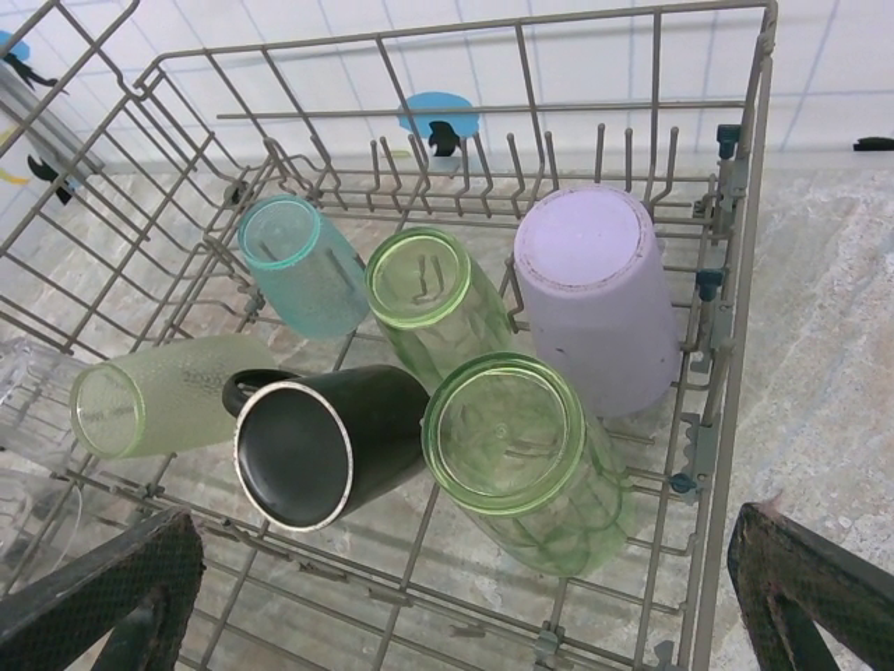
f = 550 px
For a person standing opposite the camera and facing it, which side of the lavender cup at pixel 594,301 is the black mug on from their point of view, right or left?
right
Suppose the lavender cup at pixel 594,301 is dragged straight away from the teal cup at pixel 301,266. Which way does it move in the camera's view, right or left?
right
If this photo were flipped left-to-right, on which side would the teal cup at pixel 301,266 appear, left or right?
right
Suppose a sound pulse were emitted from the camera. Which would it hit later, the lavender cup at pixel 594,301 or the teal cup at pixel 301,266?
the teal cup
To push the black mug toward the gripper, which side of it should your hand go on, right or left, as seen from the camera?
left
